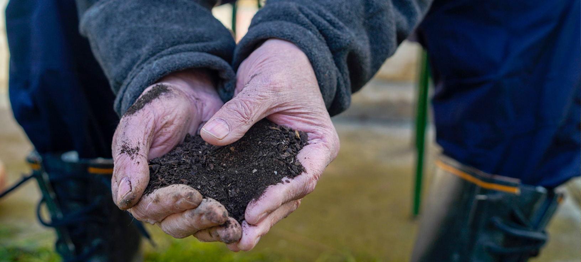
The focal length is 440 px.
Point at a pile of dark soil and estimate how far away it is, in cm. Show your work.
Pixel: (232, 165)
Opposite edges: (150, 180), (305, 144)
Size in the image = √((305 - 150)² + (180 - 144)²) = 159 px
Actual size ≈ 12.0 cm
Depth = focal length · actual size / size in the image = 440 · 12.0 / 159 = 33.2 cm
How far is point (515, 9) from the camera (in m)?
0.438
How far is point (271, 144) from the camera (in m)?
0.336
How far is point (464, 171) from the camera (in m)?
0.476
